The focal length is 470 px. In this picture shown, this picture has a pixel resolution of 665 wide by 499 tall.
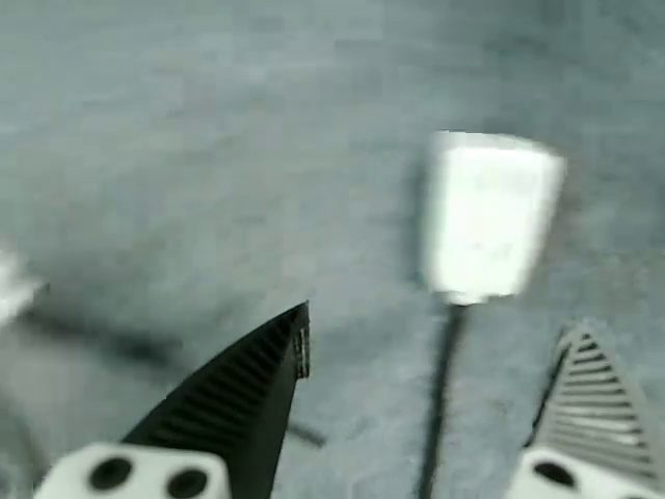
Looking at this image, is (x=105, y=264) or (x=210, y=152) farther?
(x=105, y=264)

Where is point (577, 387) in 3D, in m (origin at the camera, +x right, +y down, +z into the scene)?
(0.048, 0.027, 0.093)

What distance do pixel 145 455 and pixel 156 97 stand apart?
107 millimetres

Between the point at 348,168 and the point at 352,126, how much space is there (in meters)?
0.014

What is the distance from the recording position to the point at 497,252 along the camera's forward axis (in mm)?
146

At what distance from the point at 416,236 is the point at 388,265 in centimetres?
1.5

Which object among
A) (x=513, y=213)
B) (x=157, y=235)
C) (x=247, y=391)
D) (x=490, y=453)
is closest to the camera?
(x=247, y=391)

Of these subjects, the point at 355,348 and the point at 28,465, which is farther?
the point at 28,465

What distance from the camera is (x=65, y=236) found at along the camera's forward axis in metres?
0.166

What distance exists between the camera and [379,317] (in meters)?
0.179

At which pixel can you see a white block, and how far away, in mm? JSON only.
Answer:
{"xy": [488, 213], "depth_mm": 140}

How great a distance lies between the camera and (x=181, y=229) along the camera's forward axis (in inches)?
6.45

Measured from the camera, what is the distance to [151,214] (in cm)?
16.2

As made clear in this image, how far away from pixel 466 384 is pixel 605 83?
119mm

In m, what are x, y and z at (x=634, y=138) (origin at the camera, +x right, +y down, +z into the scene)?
(0.095, -0.035, 0.147)

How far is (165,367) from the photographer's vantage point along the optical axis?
0.627ft

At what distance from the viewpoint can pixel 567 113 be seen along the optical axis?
0.144 meters

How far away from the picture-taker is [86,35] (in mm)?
135
